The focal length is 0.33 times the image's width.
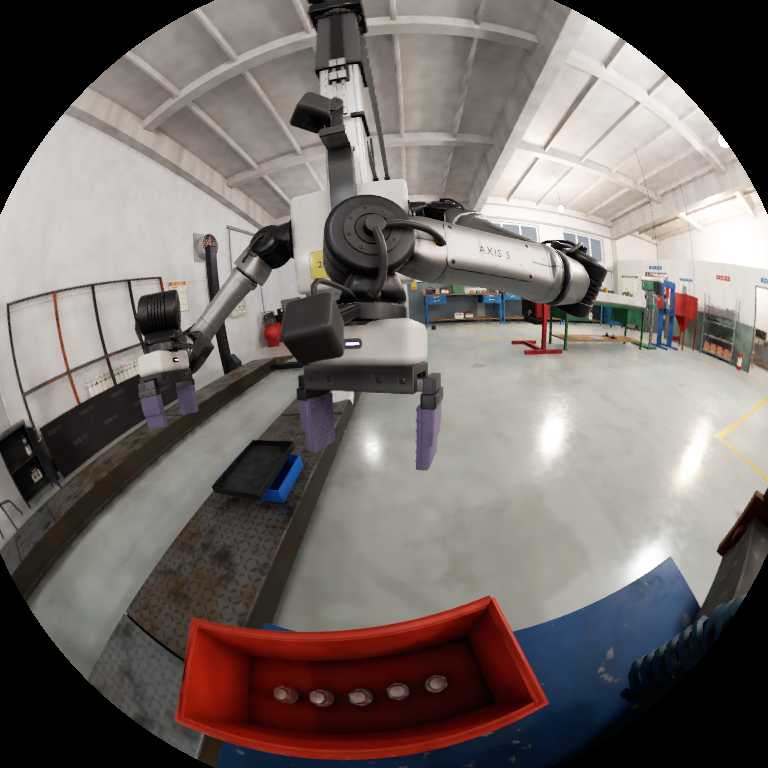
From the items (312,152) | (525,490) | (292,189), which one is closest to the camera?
(525,490)

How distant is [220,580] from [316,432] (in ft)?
2.701

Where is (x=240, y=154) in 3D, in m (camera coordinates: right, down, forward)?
(-2.831, -4.527, 2.921)

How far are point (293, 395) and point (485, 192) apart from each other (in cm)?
628.9

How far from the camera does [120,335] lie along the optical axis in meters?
2.133

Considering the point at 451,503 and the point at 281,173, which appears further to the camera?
the point at 281,173

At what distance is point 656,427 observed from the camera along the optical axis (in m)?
1.151

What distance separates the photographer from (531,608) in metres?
0.499

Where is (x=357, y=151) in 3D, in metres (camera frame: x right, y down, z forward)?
(-0.070, -0.617, 0.468)

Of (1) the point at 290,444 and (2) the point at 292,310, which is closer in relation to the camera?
(2) the point at 292,310

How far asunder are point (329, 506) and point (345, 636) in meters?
1.094

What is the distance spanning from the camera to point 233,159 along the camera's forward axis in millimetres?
3068

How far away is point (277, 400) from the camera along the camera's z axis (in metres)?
2.528

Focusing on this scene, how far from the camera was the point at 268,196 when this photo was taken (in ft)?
16.042

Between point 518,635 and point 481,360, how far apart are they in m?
3.345

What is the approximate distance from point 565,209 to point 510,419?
27.372ft

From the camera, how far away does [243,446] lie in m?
1.679

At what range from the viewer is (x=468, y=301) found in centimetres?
699.7

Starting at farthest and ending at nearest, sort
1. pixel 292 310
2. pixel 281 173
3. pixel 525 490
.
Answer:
1. pixel 281 173
2. pixel 525 490
3. pixel 292 310

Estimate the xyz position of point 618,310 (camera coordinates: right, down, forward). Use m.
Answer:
(4.691, -1.470, 3.357)

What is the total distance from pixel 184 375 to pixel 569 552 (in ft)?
4.311

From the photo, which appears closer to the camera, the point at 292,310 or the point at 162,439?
the point at 292,310

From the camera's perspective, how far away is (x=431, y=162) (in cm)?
422.0
